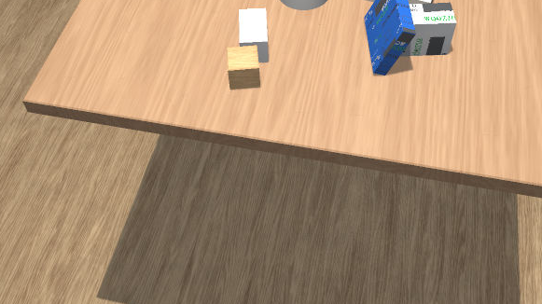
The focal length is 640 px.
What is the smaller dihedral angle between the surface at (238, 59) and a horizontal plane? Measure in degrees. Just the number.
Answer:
0
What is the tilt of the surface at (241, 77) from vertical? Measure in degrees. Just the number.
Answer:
0
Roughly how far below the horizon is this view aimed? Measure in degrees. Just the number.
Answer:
56
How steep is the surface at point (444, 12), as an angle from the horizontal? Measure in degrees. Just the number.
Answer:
0
